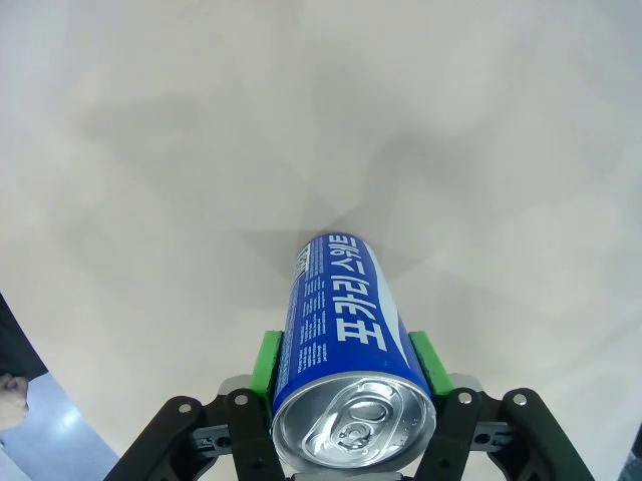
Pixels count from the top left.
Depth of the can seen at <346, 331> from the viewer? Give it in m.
I'd estimate 0.111 meters.
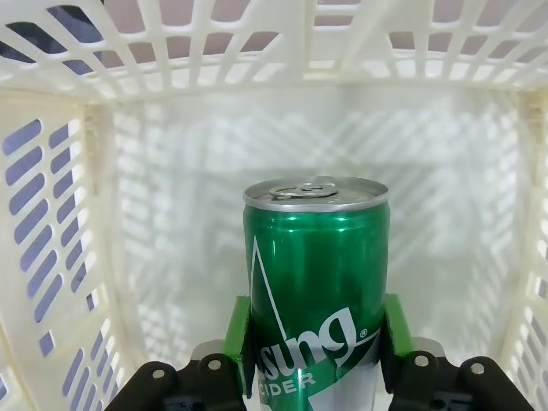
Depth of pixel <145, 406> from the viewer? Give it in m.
I'd estimate 0.082 meters.
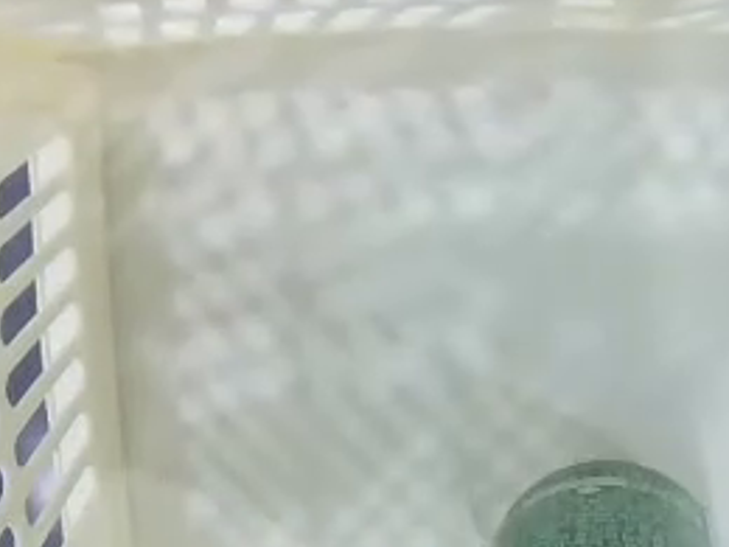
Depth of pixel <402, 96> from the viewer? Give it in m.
I'd estimate 0.210 meters.
